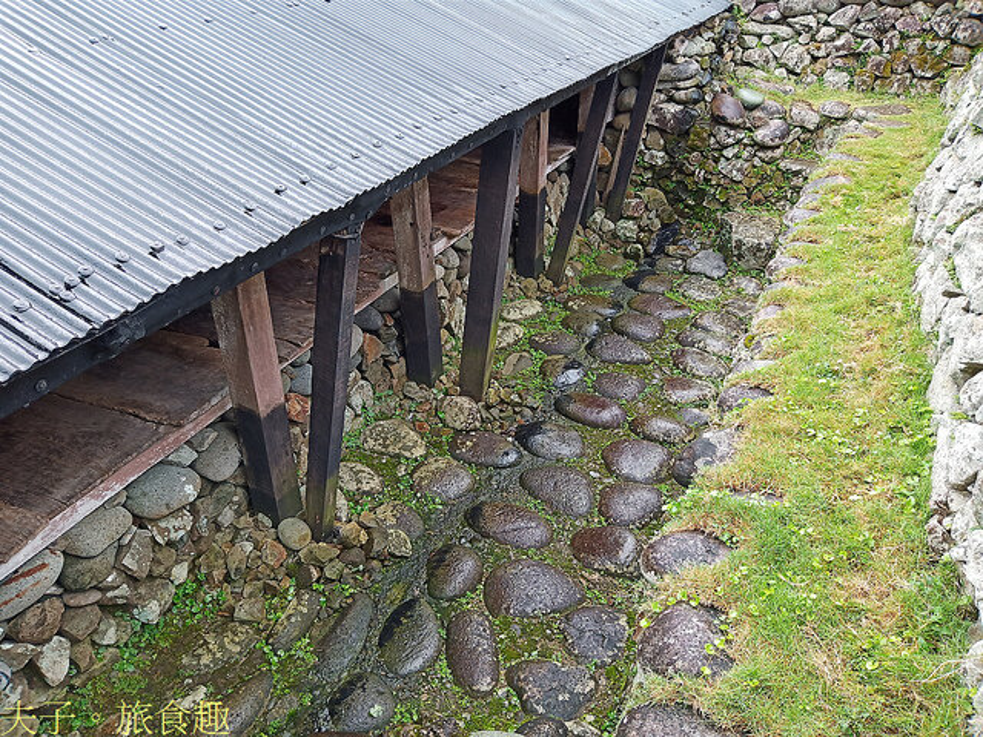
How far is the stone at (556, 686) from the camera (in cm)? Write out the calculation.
Edges: (506, 678), (594, 692)
True size ≈ 25.0 cm
Size in pixels = √((594 − 506)² + (692 − 678)²) = 89 px
Focal length ≈ 710 px
Distance from the camera = focal length × true size ÷ size in pixels = 710 × 25.0 ÷ 89 = 199.4 cm
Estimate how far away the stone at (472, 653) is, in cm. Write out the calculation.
Edges: (465, 611), (477, 696)
True size ≈ 25.5 cm
Size in pixels = √((477 − 465)² + (696 − 611)²) = 86 px
Distance from the camera = focal length × true size ÷ size in pixels = 710 × 25.5 ÷ 86 = 210.5 cm
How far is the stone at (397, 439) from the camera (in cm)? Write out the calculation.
Edges: (360, 438), (426, 448)
True size ≈ 26.1 cm
Size in pixels = √((426 − 360)² + (448 − 438)²) = 67 px
Distance from the camera = focal length × true size ÷ size in pixels = 710 × 26.1 ÷ 67 = 276.6 cm
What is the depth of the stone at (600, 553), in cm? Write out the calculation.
Edges: (571, 549), (639, 549)
True size ≈ 29.1 cm
Size in pixels = 639 − 571 = 68 px
Distance from the camera = focal length × true size ÷ size in pixels = 710 × 29.1 ÷ 68 = 303.8 cm
